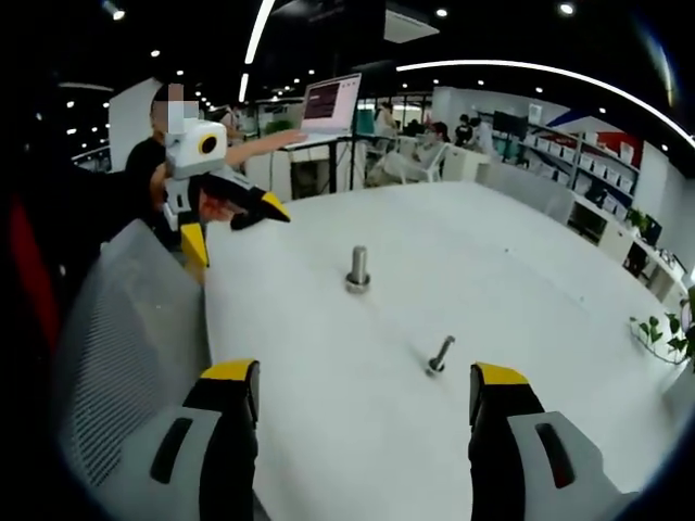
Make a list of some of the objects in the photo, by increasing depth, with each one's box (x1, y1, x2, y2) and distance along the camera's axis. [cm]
1. silver metal bolt: [426, 335, 455, 374]; 21.1 cm
2. silver metal bolt: [345, 246, 370, 294]; 32.2 cm
3. laptop: [283, 74, 362, 151]; 72.0 cm
4. white chair: [399, 143, 451, 185]; 229.3 cm
5. black computer monitor: [493, 111, 528, 139]; 277.2 cm

